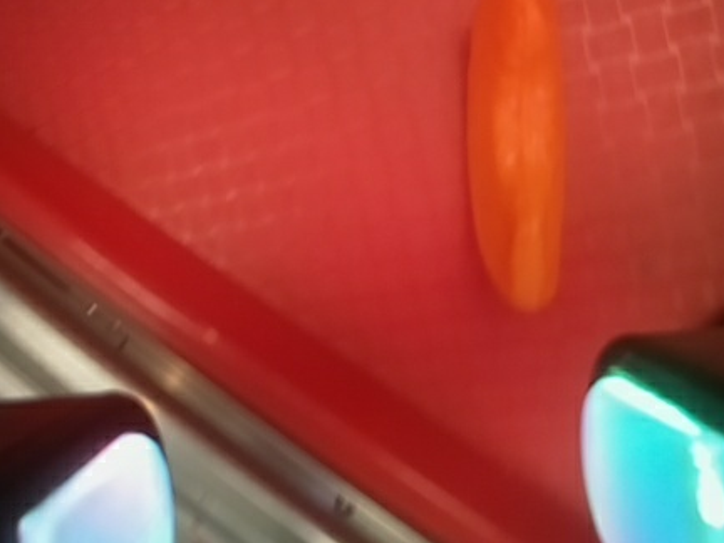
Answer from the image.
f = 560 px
the slice seen at (515, 153) z distance from camera: 97 millimetres
point (25, 220) z distance from camera: 134 millimetres
spatial distance the slice seen at (515, 153) to point (307, 356): 68 millimetres
point (302, 9) range from camera: 120 millimetres
camera-to-point (270, 506) distance: 131 millimetres
point (275, 480) camera range: 133 millimetres
